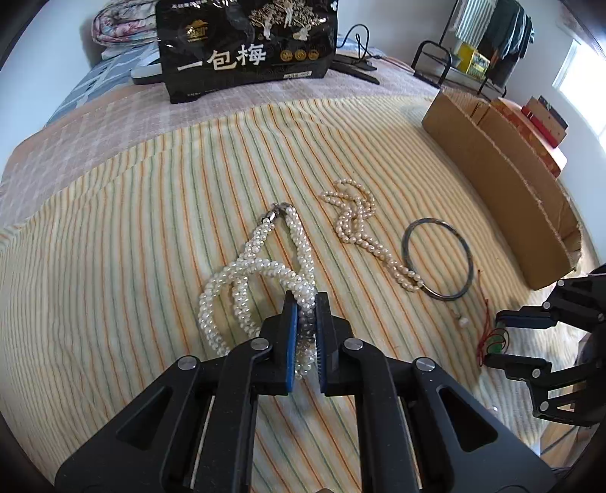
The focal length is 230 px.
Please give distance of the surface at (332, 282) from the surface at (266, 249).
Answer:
4.5 centimeters
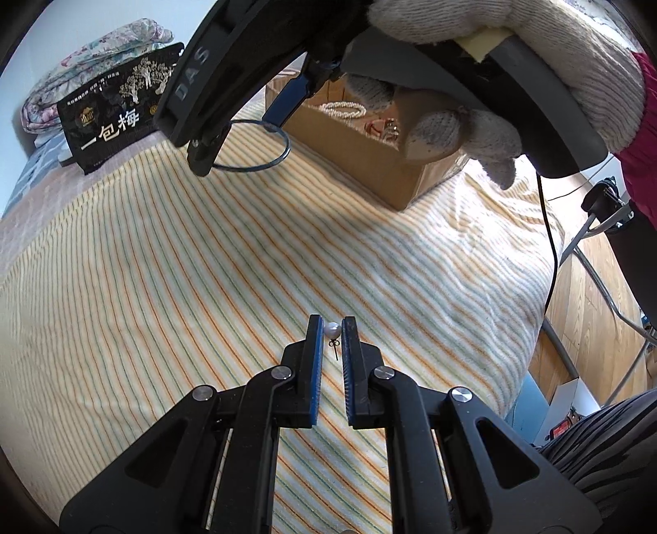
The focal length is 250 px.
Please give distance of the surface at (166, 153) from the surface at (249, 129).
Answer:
12.3 centimeters
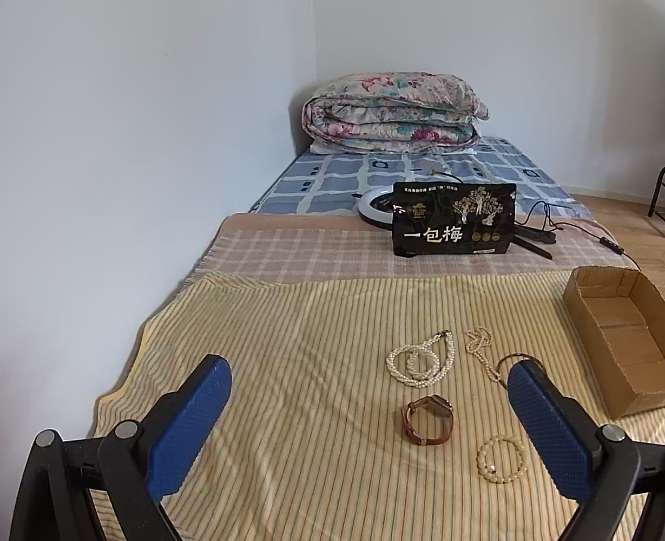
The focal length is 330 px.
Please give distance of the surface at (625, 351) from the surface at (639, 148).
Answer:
201.2 centimeters
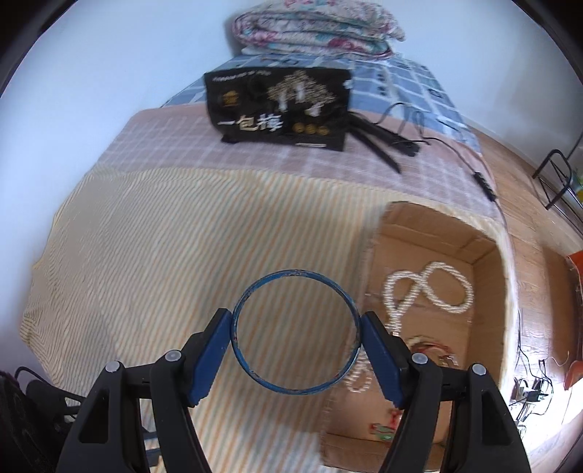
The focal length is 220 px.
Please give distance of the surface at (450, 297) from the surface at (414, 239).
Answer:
8.7 centimeters
